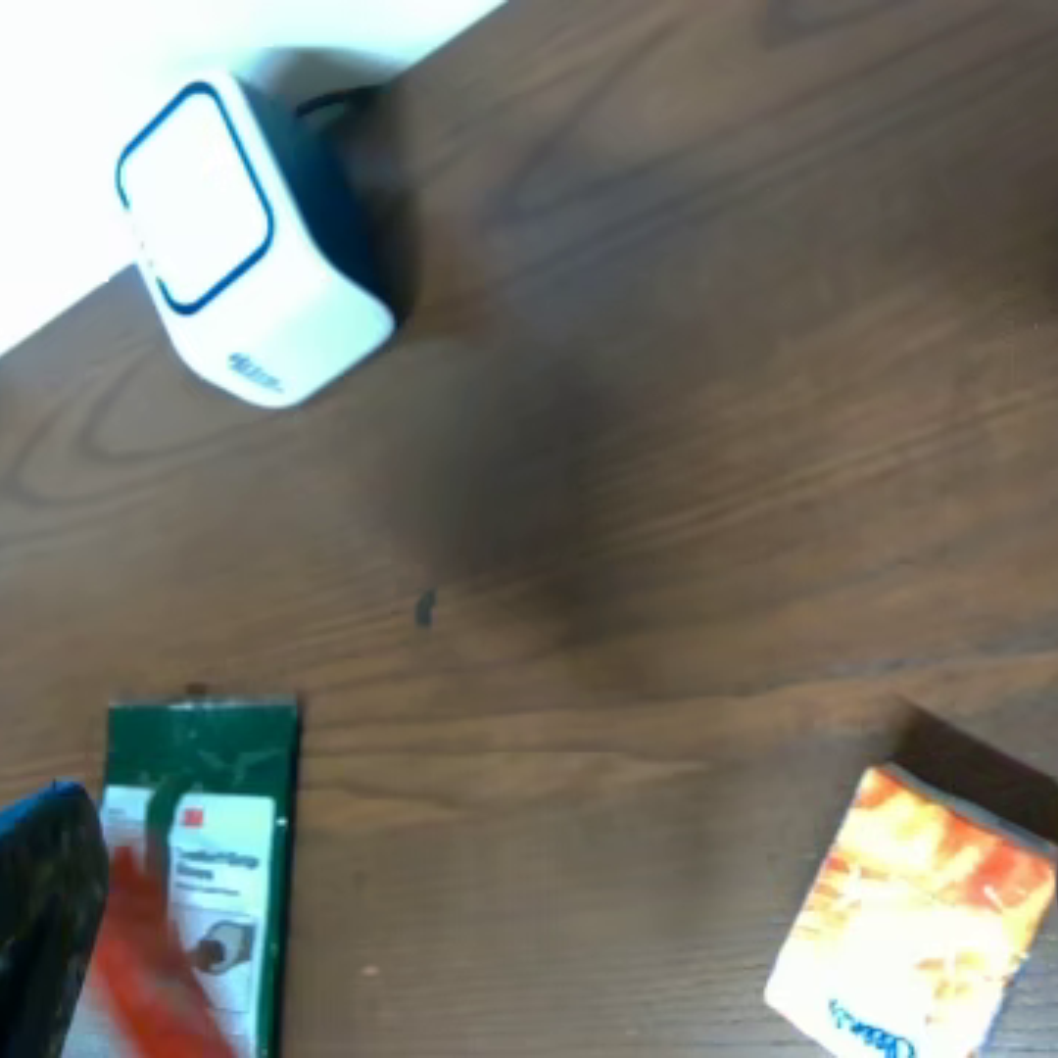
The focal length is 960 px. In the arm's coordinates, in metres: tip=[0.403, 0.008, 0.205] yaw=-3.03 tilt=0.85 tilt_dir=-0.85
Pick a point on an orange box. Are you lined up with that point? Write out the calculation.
Orange box: pixel (936, 883)
Where the gripper would land, going straight down: (974, 803)
Error right in the image ≈ -0.009 m
Error up in the image ≈ -0.020 m
Image right, in the arm's axes = (cos(yaw), sin(yaw)) = (cos(-3.03), sin(-3.03)) = (-0.994, -0.111)
Image up, in the arm's axes = (-sin(yaw), cos(yaw)) = (0.111, -0.994)
Move = error right · image right + error up · image up = -0.009 · (-0.994, -0.111) + (-0.020) · (0.111, -0.994) = (0.007, 0.021) m
New position = tip + move = (0.403, 0.008) + (0.007, 0.021) = (0.410, 0.029) m
Length of the move = √(0.007² + 0.021²) = 0.022 m
Lined up (within 0.02 m)? 0.022 ≥ 0.02, so no
